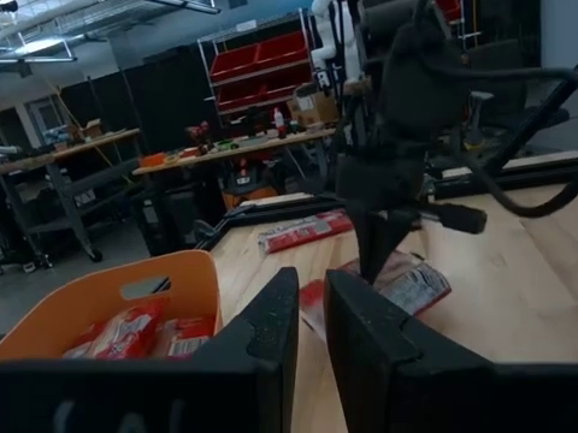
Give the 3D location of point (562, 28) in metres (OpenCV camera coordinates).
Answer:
(2.476, -1.703, 3.552)

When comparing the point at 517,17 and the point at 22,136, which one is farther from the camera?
the point at 22,136

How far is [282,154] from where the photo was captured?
301.8 centimetres

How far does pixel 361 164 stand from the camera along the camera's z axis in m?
0.35

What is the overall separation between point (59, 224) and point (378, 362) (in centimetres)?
391.8

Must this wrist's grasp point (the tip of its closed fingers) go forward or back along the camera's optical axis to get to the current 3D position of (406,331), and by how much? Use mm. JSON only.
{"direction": "back", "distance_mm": 41}

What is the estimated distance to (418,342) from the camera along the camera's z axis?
0.07 metres

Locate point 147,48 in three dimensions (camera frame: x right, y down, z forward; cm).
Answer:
(-178.6, -211.9, 487.4)

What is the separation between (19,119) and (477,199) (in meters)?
5.80

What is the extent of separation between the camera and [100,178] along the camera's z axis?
3.55m

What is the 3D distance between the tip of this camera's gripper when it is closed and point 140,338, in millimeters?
333

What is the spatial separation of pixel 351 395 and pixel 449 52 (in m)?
0.31

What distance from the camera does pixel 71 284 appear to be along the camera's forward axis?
0.43 m

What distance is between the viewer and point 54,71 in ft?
16.19

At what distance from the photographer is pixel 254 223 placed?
2.811 feet

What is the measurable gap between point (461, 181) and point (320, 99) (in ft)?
7.05

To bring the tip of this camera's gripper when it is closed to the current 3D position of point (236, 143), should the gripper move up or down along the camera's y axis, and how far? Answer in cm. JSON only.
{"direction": "up", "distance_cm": 56.8}

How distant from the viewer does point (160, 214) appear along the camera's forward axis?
9.800 feet

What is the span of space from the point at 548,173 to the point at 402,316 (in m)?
0.73

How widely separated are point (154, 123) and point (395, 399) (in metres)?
4.08

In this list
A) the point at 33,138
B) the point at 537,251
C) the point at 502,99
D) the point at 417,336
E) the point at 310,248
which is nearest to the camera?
the point at 417,336

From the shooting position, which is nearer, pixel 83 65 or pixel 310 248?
pixel 310 248

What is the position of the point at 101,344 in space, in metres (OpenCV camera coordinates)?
(-0.193, 0.132, 0.393)

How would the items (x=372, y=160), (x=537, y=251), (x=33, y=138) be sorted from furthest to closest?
1. (x=33, y=138)
2. (x=537, y=251)
3. (x=372, y=160)

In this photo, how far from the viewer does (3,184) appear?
11.002ft

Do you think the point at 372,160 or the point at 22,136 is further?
the point at 22,136

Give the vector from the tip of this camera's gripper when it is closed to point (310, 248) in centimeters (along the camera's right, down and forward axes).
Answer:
(2.8, 3.5, 56.5)
